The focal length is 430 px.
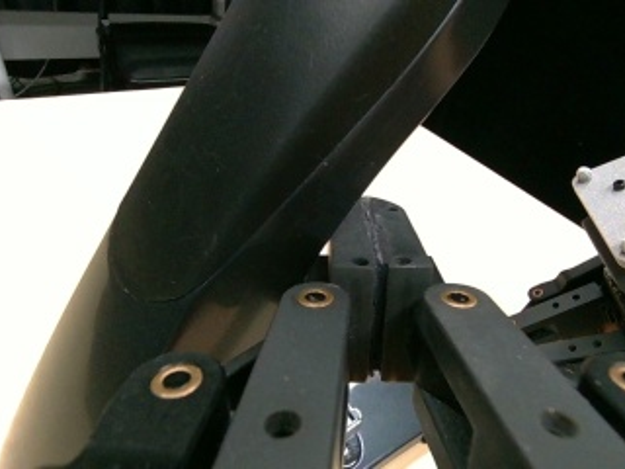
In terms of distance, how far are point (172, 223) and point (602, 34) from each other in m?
1.05

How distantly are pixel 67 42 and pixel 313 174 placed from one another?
1816 millimetres

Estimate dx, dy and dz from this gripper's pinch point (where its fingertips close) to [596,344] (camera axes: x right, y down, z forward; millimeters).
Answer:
(108, 46, 66)

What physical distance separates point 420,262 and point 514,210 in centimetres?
38.6

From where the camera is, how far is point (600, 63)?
84.7 cm

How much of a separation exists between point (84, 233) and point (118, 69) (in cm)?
93.8

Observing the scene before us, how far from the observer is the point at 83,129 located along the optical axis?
42.2 centimetres

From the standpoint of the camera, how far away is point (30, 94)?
1624 millimetres

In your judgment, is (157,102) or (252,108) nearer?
(252,108)

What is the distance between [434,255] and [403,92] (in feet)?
0.94

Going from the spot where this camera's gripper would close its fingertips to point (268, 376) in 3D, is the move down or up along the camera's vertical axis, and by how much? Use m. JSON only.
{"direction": "down", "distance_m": 0.017}

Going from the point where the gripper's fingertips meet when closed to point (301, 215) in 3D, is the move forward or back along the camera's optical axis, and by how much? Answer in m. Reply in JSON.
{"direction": "back", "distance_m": 0.029}

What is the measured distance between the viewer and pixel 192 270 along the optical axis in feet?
0.27

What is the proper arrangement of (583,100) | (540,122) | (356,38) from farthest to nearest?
1. (540,122)
2. (583,100)
3. (356,38)

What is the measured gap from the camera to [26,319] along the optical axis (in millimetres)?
250

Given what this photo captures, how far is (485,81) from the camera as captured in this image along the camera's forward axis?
1054mm

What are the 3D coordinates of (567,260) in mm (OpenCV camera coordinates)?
(229, 24, 367)

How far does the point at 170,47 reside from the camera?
121.5 cm

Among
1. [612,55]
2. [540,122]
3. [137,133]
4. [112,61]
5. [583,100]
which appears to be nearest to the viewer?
[137,133]

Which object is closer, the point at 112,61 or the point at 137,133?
the point at 137,133

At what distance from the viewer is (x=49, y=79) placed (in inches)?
65.92

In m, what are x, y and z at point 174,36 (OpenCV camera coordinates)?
(-0.416, -0.603, 1.306)

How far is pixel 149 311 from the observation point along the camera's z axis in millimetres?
87

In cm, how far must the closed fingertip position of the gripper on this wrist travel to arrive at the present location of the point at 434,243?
26.4

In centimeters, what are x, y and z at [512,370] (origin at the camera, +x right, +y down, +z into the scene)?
(2.8, 1.9, 5.7)

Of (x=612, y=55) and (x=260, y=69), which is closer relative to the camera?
(x=260, y=69)

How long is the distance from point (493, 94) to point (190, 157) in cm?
113.2
